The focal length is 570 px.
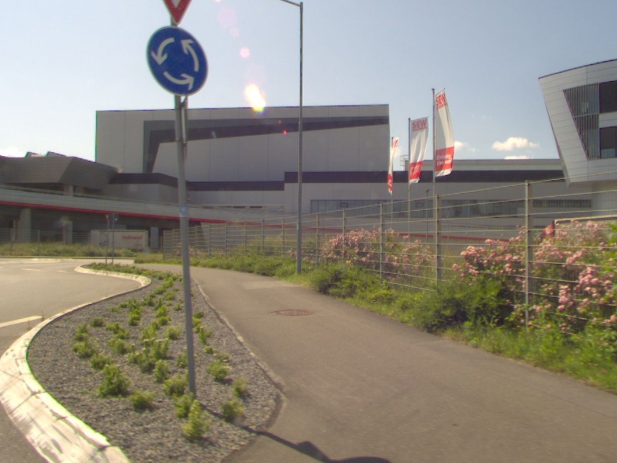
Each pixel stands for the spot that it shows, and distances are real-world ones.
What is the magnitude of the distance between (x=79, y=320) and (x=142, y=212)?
180ft

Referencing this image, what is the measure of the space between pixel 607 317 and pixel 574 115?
5343 centimetres

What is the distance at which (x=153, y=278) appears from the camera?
66.0 ft

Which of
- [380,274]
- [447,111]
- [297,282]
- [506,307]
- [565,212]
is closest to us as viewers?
[565,212]

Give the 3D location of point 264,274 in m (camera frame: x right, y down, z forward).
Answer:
(-1.62, 1.51, 21.07)

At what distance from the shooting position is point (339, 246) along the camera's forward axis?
15.3 m

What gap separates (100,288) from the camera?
16301mm

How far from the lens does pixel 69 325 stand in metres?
8.84

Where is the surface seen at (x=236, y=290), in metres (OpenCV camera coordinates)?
(-1.83, 1.43, 14.68)

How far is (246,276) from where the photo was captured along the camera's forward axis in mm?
20166

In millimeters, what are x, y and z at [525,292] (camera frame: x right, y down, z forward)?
(2911, 781, 7633)

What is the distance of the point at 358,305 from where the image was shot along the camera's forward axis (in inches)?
441

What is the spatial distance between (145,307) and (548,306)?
757cm

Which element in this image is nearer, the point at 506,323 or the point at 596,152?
the point at 506,323

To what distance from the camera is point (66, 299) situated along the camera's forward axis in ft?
42.2

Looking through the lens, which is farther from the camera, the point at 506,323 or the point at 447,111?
the point at 447,111

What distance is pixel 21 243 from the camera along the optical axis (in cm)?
5168

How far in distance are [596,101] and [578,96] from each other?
1.82m

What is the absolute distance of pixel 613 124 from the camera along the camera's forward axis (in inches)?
2005

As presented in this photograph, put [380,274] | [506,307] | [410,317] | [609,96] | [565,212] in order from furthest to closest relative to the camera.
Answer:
1. [609,96]
2. [380,274]
3. [410,317]
4. [506,307]
5. [565,212]

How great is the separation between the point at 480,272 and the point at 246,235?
57.1 ft

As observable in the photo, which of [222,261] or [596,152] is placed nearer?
[222,261]

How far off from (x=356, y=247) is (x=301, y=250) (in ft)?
10.9
